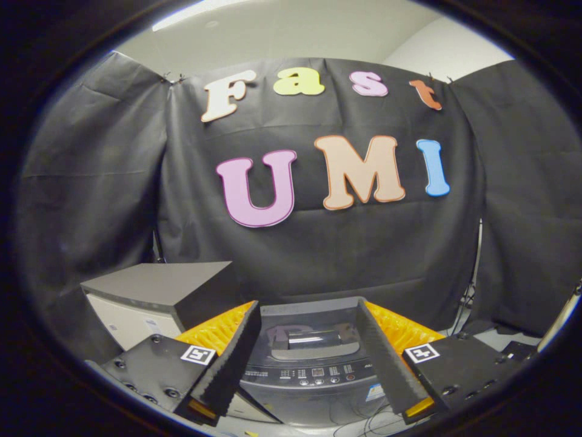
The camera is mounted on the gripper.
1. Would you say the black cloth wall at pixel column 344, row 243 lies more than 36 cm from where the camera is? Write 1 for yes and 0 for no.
1
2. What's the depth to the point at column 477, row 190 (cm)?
65.8 cm.
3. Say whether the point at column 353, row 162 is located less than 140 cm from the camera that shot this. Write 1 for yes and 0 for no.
1
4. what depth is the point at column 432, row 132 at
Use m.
0.652 m.
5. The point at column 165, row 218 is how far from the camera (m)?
0.697 m.
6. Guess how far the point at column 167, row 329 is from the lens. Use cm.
23.1 cm.
